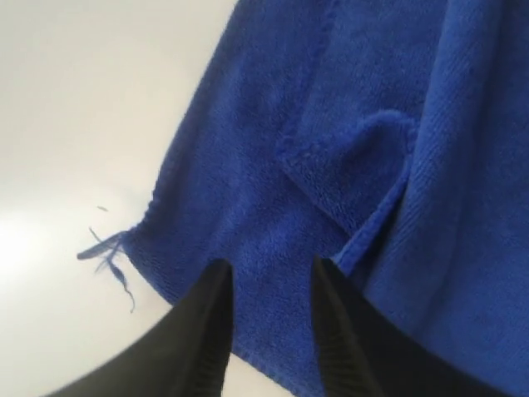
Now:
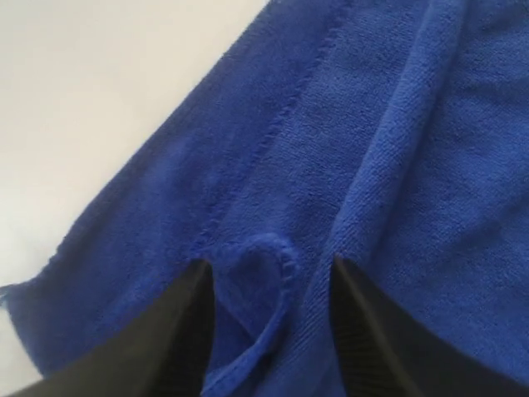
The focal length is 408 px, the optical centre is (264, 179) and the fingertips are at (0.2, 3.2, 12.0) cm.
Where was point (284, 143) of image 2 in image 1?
[341, 37]
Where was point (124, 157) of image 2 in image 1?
[186, 101]
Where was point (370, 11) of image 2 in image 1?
out of view
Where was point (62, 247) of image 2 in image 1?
[157, 192]
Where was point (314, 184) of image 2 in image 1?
[385, 72]
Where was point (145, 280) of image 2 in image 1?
[237, 208]
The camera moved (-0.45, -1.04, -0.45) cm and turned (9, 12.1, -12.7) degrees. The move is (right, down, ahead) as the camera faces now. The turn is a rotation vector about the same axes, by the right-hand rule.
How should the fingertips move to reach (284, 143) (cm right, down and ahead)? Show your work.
Match in image 1: (341, 37)
Lens distortion: small
Without the rotation = (341, 37) rotated by (-9, -12.1, 12.7) degrees = (274, 117)
Parallax in y = 117 − 143 = -26 px
Pixels from centre = 117 − 179 = -62 px
Depth = (focal length × move down − pixels from centre × move ahead) ÷ parallax = (408 × (-1.04) − (-62) × (-0.45)) ÷ (-26) = (-424.32 − 27.9) ÷ (-26) = -452.22 ÷ (-26) = 17.4 cm
Right of the camera = (x − centre x) × depth ÷ focal length = (284 − 264) × 17.4 ÷ 408 = 0.9 cm
Down from the camera = (y − centre y) × depth ÷ focal length = (143 − 179) × 17.4 ÷ 408 = -1.5 cm
From the fingertips = (right, down, depth) − fingertips = (0.9, -1.5, 17.4) − (0.2, 3.2, 12.0) = (0.7, -4.7, 5.4) cm
Between the fingers? no
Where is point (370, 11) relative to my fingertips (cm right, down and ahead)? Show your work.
Match in image 1: out of view, so can't triangulate
Estimated depth ≈ 18.2 cm
Right of the camera = (x − centre x) × depth ÷ focal length = (370 − 264) × 18.2 ÷ 408 = 4.7 cm
Down from the camera = (y − centre y) × depth ÷ focal length = (11 − 179) × 18.2 ÷ 408 = -7.5 cm
From the fingertips = (right, down, depth) − fingertips = (4.7, -7.5, 18.2) − (0.2, 3.2, 12.0) = (4.5, -10.7, 6.2) cm
Between the fingers? no
